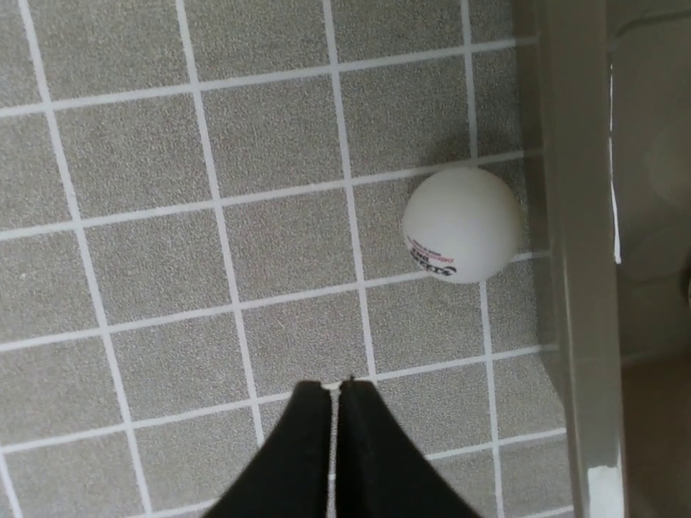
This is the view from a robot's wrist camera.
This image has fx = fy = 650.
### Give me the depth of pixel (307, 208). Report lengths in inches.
9.1 in.

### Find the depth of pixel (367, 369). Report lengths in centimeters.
25.2 cm.

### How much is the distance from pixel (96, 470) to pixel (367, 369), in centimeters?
10.9 cm.

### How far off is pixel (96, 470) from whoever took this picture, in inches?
9.5 in.

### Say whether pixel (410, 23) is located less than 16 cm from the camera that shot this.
No.

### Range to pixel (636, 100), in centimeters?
24.3 cm.

